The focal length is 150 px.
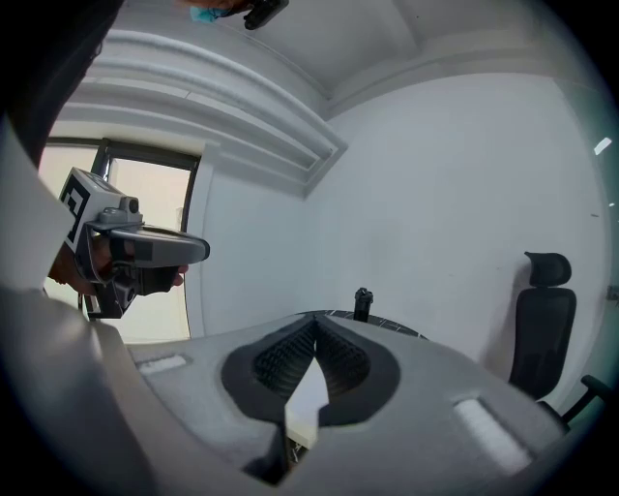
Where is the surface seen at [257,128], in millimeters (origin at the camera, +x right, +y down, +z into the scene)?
(-463, -1010, 1038)

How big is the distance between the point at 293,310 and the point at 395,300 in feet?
3.526

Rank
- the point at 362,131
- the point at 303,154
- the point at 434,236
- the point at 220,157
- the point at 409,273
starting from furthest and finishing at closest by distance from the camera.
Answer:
the point at 303,154 → the point at 362,131 → the point at 220,157 → the point at 409,273 → the point at 434,236

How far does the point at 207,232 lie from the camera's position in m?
0.970

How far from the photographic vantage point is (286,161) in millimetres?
1408

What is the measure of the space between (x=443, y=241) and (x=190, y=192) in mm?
1909

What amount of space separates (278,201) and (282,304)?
41.49 inches

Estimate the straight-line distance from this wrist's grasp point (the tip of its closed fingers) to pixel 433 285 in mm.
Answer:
942

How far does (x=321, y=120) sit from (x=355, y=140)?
378 millimetres

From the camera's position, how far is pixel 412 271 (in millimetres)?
785

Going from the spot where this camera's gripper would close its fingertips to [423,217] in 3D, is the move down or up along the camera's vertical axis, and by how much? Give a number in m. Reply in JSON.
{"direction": "up", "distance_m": 0.217}

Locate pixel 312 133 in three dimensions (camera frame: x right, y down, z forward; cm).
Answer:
(1.8, -102.4, 116.1)

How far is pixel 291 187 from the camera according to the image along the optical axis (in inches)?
58.86

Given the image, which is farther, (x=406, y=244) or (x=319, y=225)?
(x=319, y=225)

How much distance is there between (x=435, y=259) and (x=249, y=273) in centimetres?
137.0

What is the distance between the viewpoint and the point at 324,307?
1251 mm

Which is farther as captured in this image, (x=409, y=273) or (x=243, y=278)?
(x=243, y=278)

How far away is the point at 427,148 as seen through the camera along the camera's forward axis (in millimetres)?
718

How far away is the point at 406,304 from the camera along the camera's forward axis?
0.782 meters

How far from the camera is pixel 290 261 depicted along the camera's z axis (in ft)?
4.923

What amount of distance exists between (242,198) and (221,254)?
0.499m

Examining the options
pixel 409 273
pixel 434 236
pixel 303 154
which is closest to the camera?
pixel 434 236

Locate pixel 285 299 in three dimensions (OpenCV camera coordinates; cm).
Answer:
(-26.2, 58.0, 146.1)

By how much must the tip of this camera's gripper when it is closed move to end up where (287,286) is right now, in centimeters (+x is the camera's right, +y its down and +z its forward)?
(-23.4, 38.3, 137.0)

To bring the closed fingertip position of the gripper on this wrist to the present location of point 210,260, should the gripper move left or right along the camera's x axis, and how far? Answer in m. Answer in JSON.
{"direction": "left", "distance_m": 0.764}

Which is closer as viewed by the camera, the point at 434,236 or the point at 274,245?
the point at 434,236

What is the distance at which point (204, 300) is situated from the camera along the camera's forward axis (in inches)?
37.39
